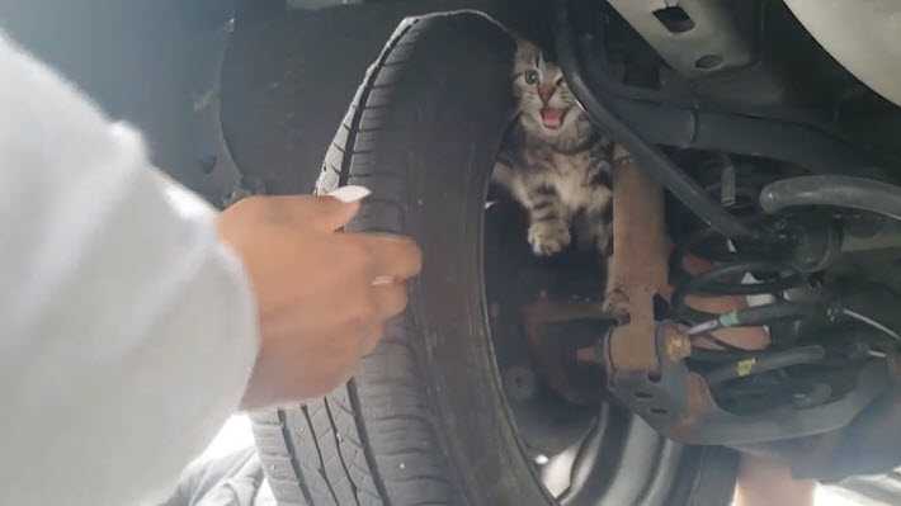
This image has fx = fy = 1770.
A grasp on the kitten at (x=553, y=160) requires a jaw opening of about 0.10 metres.
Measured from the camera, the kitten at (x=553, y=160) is 1.45 metres away.
